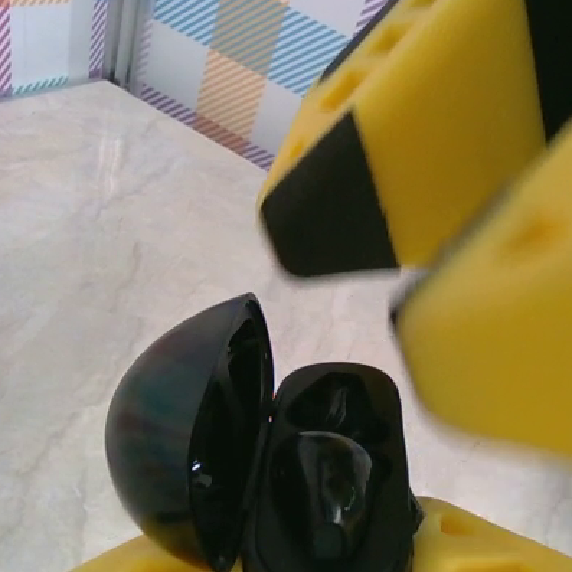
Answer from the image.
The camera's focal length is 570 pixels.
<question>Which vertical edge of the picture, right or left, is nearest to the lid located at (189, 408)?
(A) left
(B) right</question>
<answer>(A) left</answer>
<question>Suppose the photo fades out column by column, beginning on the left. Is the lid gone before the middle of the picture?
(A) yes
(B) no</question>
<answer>(A) yes</answer>
